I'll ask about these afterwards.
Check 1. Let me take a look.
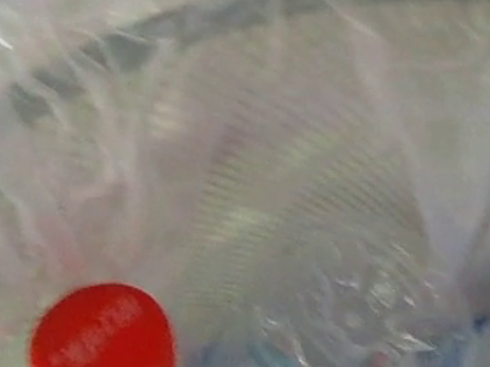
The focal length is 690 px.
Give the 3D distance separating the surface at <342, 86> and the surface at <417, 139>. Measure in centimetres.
2.3

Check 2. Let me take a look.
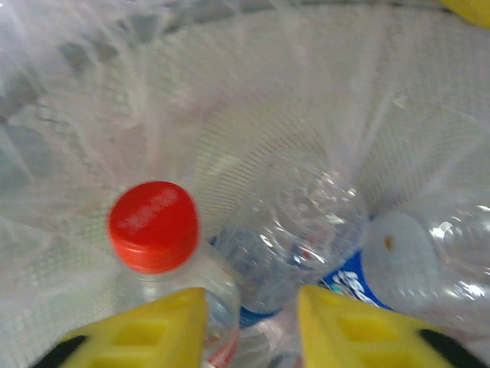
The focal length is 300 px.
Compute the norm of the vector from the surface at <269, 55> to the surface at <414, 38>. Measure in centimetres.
4.9

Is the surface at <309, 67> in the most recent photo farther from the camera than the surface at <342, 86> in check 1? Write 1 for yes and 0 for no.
0

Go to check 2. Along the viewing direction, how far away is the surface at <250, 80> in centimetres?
10.0

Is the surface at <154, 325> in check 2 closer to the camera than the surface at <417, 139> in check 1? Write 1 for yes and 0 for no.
1

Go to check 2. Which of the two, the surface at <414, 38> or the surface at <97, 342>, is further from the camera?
surface at <414, 38>

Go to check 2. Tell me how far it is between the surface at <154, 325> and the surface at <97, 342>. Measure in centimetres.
1.3

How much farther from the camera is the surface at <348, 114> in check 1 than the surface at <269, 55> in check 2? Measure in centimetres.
4.3

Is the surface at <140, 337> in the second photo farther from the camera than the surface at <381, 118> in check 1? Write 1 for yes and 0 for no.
0

